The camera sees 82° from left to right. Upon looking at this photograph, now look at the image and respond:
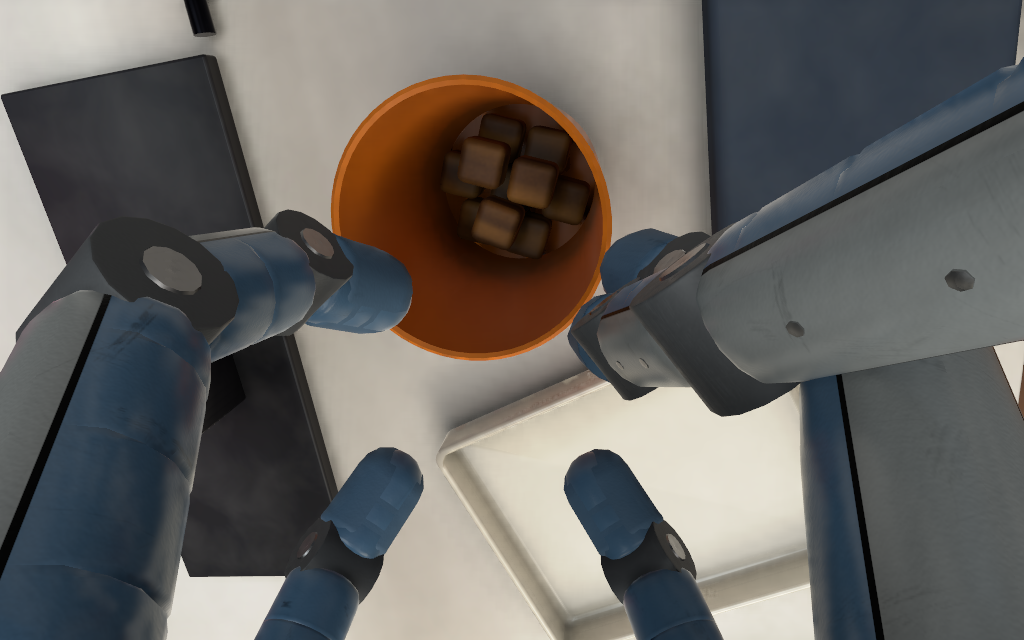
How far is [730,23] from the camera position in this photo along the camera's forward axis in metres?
0.27

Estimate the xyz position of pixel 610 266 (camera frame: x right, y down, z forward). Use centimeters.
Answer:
(2.4, -1.3, 14.7)

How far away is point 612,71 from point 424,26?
103 millimetres

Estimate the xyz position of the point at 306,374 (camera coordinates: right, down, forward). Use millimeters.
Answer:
(-139, 37, 401)

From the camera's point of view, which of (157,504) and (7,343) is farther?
(7,343)

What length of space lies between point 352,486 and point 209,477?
0.32 metres

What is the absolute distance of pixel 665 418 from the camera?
367mm

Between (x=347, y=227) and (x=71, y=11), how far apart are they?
271 mm

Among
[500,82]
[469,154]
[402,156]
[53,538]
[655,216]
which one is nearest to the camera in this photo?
[53,538]

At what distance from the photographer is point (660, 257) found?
130 millimetres

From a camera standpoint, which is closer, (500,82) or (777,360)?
(777,360)

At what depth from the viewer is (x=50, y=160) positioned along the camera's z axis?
14.30 inches

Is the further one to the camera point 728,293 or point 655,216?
point 655,216

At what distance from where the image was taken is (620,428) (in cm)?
37.4

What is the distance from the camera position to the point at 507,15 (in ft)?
1.02

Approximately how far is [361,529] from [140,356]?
10.9 centimetres

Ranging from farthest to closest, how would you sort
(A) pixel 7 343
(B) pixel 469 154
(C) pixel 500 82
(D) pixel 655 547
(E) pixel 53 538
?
1. (A) pixel 7 343
2. (B) pixel 469 154
3. (C) pixel 500 82
4. (D) pixel 655 547
5. (E) pixel 53 538

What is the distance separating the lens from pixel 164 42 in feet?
1.12

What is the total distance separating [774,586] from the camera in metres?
0.37

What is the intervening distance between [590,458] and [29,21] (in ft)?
1.35

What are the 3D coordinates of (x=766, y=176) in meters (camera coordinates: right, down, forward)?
(0.124, -0.070, 0.289)

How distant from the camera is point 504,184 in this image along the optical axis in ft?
1.01

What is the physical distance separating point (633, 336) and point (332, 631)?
0.372 feet
